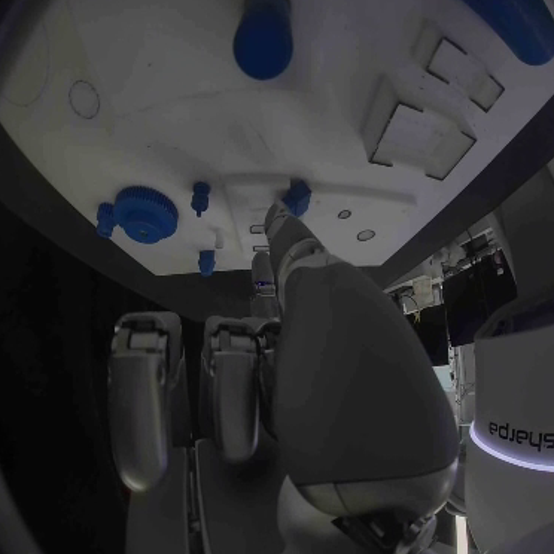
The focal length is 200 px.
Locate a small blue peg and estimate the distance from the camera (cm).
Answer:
(297,197), 15.1 cm

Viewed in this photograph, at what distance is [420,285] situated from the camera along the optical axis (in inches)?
43.88

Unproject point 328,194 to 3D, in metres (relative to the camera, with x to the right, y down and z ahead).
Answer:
(0.042, -0.056, 0.159)

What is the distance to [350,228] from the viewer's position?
0.674 ft

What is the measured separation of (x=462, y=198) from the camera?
15.2 cm

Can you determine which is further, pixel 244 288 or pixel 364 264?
pixel 244 288

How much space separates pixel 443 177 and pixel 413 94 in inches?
2.61

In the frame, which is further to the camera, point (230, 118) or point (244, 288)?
point (244, 288)

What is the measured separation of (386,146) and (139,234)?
206 millimetres

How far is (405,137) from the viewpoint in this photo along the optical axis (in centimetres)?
9.3

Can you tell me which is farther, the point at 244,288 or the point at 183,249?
the point at 244,288

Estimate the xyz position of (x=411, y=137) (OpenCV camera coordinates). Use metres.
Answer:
(0.078, -0.070, 0.092)

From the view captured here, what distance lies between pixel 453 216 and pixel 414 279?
122.5 centimetres

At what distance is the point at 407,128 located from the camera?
8.8cm

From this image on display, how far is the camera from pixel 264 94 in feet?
0.313

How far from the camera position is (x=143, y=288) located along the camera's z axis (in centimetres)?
35.8

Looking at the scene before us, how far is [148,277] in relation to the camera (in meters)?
0.315

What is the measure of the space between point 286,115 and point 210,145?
0.053 m
